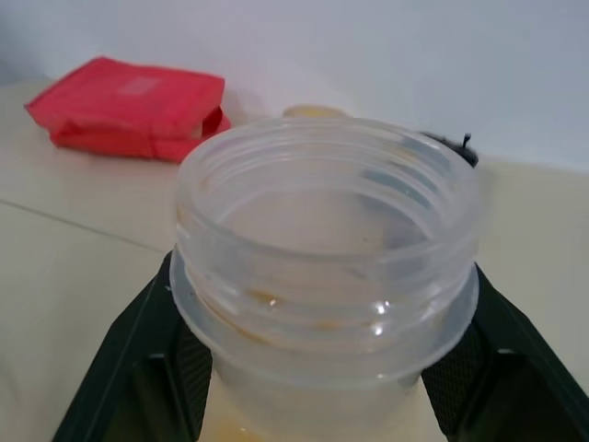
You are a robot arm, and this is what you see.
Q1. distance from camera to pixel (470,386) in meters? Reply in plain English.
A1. I'd estimate 0.064 m.

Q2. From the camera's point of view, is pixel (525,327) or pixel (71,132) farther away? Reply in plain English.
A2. Pixel (71,132) is further.

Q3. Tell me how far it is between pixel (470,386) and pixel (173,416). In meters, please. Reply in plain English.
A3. Around 0.052 m.

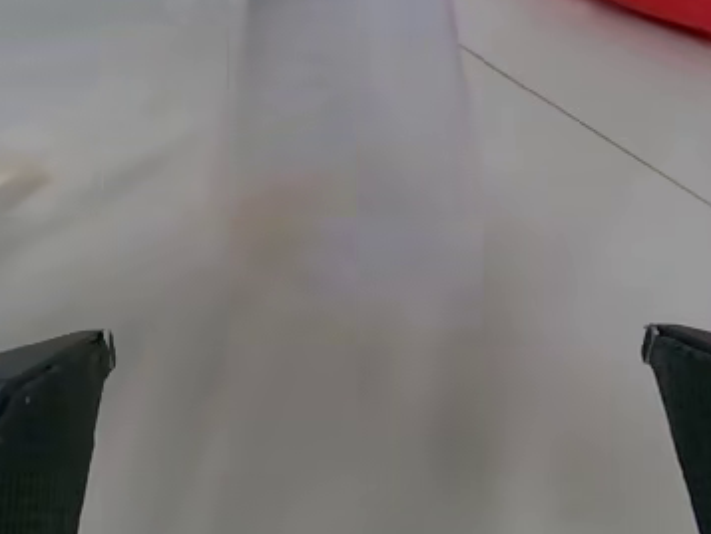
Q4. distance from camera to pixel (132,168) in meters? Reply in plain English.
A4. I'd estimate 0.365 m.

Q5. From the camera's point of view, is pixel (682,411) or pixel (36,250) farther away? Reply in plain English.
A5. Pixel (36,250) is further.

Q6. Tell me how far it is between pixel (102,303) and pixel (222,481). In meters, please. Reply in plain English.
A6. Around 0.096 m.

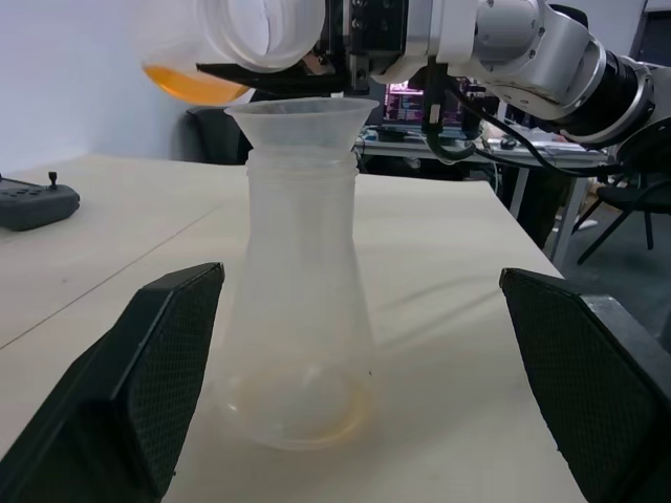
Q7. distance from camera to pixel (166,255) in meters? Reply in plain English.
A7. I'd estimate 0.396 m.

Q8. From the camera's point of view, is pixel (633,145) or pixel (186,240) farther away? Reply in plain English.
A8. Pixel (186,240) is further.

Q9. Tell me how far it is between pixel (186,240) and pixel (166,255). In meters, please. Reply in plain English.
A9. Around 0.040 m.

